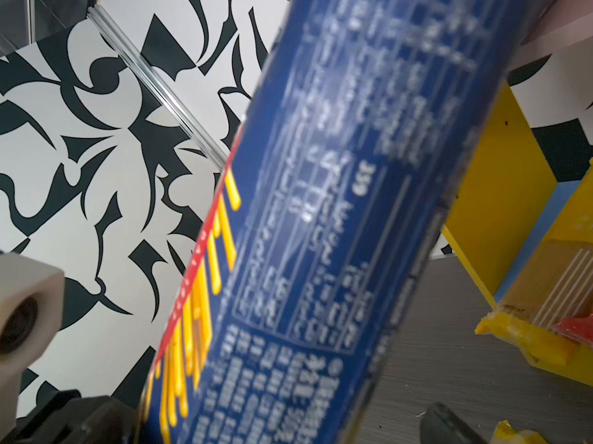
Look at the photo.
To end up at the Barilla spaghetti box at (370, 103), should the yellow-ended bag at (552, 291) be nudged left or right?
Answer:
left
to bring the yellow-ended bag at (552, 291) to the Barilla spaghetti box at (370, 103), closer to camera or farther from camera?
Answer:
closer
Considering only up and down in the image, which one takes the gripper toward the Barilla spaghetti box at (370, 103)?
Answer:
up
